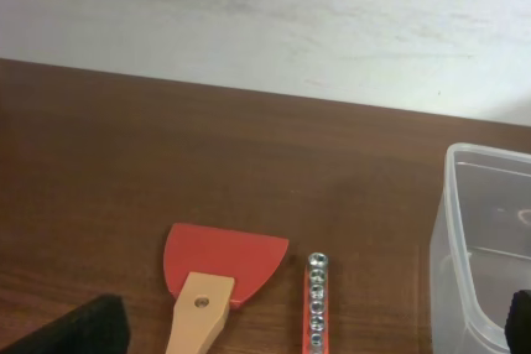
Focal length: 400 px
<question>Operator question: is the wooden handle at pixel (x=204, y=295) on the right of the gripper?
A. No
B. Yes</question>
<answer>A</answer>
<question>Along the line the hand is pointing, how far ahead of the fingertips does the wooden handle lie?
A. 7.1 centimetres
B. 27.5 centimetres
C. 54.2 centimetres
D. 14.0 centimetres</question>
<answer>D</answer>
